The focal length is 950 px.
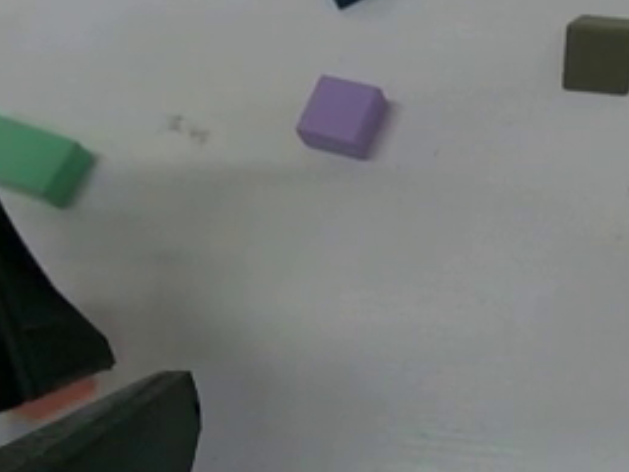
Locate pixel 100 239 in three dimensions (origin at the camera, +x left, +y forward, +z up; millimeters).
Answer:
(93, 446, -2)

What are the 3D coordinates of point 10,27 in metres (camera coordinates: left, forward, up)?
(0.151, 0.521, 0.105)

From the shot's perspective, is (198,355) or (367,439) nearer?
(367,439)

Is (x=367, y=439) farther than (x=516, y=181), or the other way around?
(x=516, y=181)

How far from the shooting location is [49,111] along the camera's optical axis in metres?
0.489

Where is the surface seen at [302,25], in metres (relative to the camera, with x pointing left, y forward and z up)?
(0.004, 0.462, 0.100)

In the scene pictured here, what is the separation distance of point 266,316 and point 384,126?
0.098 m

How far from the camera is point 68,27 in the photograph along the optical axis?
0.508 m

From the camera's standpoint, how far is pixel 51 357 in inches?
14.24

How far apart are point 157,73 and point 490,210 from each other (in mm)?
183

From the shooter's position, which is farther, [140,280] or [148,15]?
[148,15]

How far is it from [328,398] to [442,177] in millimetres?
105

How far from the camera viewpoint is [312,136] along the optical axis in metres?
0.419

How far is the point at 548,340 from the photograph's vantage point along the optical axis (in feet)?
1.169

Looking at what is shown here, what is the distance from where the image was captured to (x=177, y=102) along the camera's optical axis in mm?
466

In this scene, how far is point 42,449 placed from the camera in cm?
11.5

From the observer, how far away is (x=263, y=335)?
399 millimetres

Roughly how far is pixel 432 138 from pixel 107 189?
152mm

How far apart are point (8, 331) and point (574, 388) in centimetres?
19.6

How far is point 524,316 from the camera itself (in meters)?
0.364

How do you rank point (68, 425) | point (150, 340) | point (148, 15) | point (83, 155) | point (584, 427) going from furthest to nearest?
point (148, 15) > point (83, 155) > point (150, 340) > point (584, 427) > point (68, 425)

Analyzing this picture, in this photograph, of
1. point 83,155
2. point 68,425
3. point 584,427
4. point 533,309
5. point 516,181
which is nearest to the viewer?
point 68,425

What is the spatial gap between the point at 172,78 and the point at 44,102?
6.6 cm
